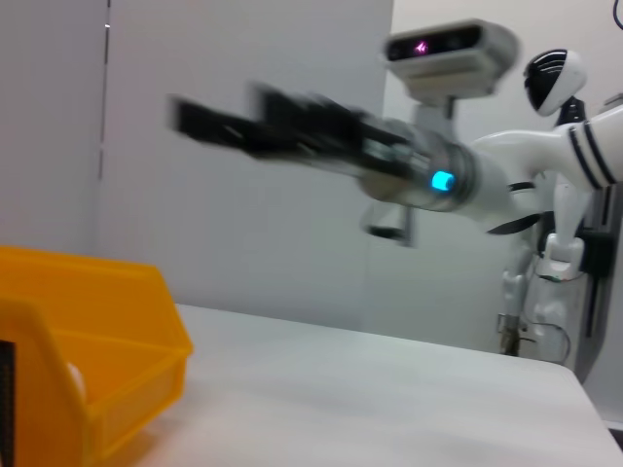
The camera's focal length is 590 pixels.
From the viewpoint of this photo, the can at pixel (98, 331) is 459mm away.
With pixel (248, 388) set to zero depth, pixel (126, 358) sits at -94mm.
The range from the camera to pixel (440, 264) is 2565mm.
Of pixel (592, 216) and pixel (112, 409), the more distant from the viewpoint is pixel (592, 216).
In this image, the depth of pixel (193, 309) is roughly 808mm.
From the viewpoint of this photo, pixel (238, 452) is 424mm away.
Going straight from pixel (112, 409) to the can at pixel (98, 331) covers 123mm.
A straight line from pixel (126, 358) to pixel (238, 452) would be 111mm long.
